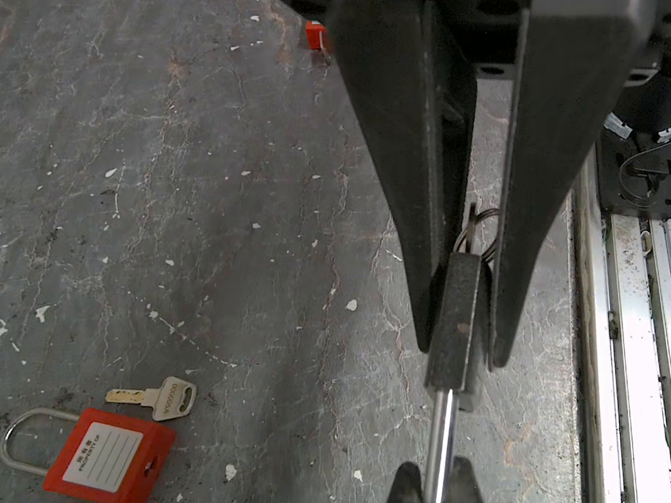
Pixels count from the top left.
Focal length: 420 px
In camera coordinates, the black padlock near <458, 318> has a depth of 3 inches.
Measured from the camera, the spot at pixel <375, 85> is 3 inches away.
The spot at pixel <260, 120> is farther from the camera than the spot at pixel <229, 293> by 3 inches.
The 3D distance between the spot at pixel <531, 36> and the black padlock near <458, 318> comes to 2 inches.
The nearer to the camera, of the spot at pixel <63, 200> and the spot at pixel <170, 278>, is the spot at pixel <170, 278>.
